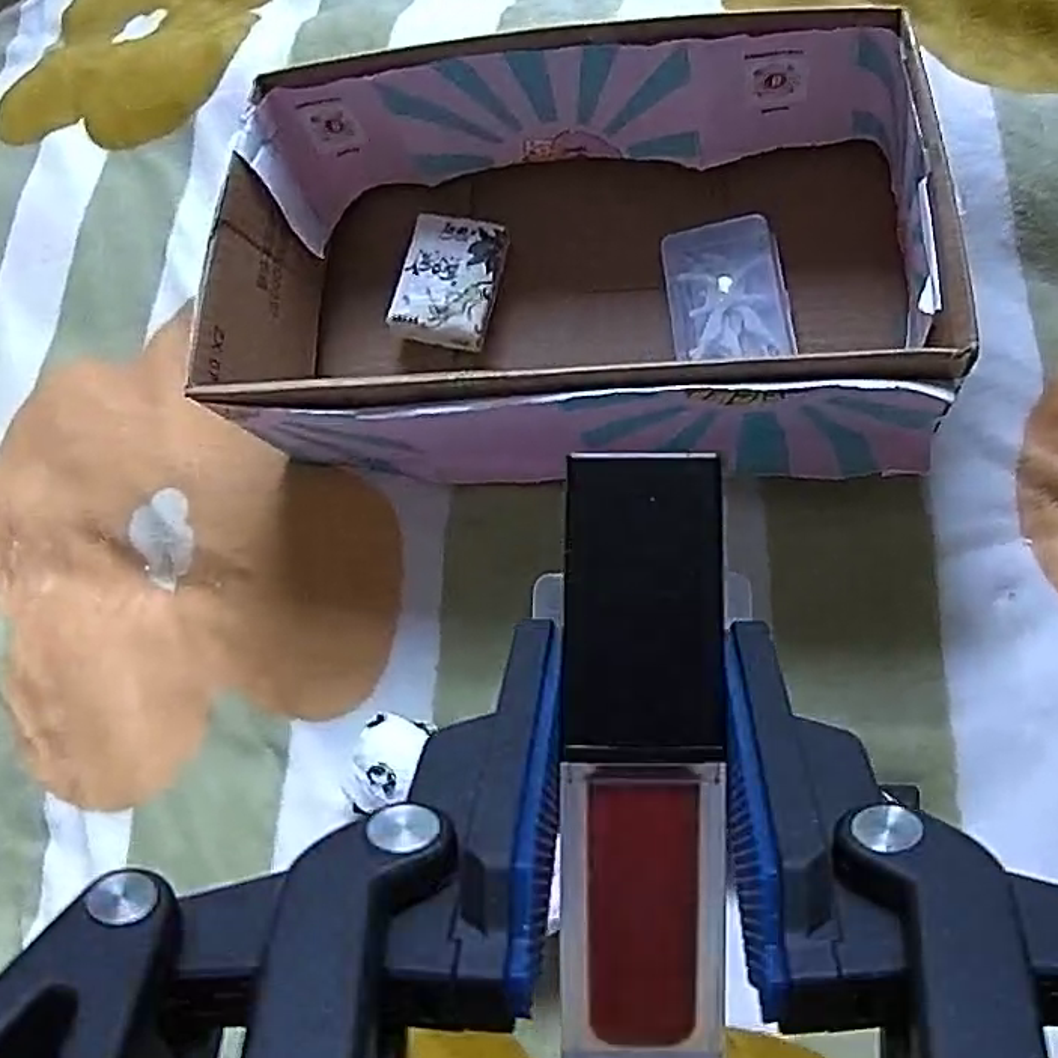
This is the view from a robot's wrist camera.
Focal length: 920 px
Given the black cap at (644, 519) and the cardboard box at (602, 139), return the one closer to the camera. the black cap
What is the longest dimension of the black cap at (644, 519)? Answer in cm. 3.8 cm
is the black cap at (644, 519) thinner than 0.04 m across yes
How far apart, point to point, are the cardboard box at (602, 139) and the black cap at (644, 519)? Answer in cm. 36.8 cm
